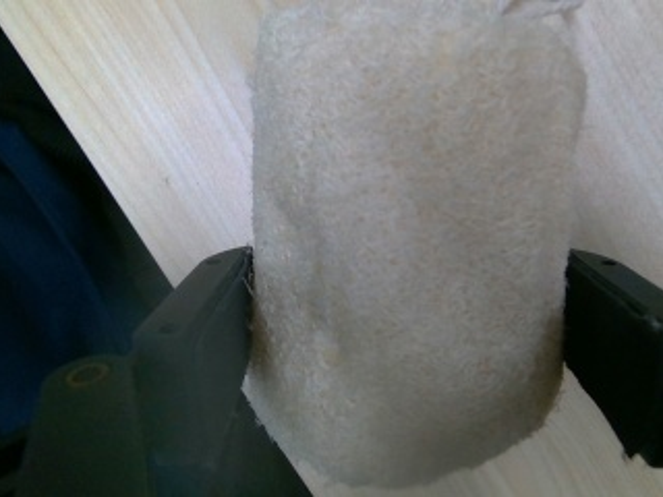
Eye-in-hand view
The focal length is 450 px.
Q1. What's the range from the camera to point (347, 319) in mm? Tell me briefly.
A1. Relative to the camera, point (347, 319) sits at a depth of 72 mm.

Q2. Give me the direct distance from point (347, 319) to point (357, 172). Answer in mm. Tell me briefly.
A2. distance from point (347, 319) to point (357, 172) is roughly 23 mm

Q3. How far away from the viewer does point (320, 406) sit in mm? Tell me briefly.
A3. Point (320, 406) appears at a camera distance of 78 mm.

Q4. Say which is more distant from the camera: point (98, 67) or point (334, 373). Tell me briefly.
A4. Of point (98, 67) and point (334, 373), the one farther from the camera is point (98, 67).

